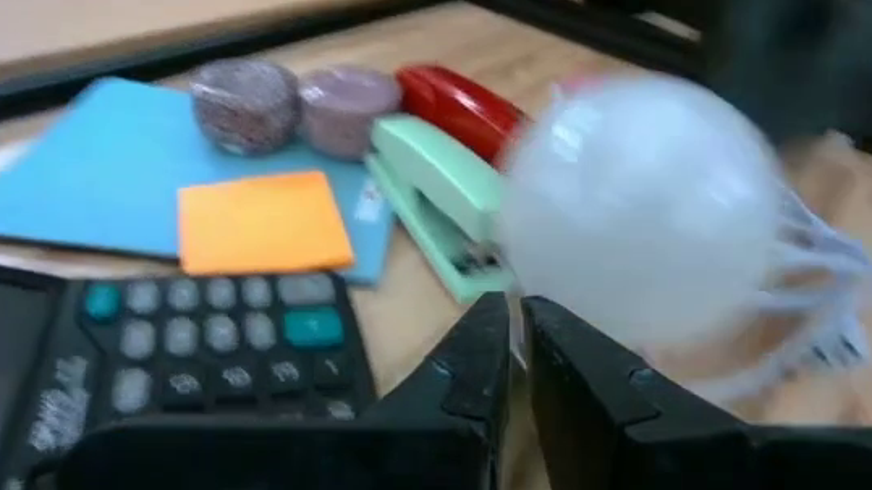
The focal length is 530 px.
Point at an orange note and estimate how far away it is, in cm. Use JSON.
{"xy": [262, 220], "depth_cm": 26.1}
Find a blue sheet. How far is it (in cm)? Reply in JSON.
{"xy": [84, 178], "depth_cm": 27.9}
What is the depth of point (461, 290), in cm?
24.7
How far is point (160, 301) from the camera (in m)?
0.20
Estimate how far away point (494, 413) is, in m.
0.06
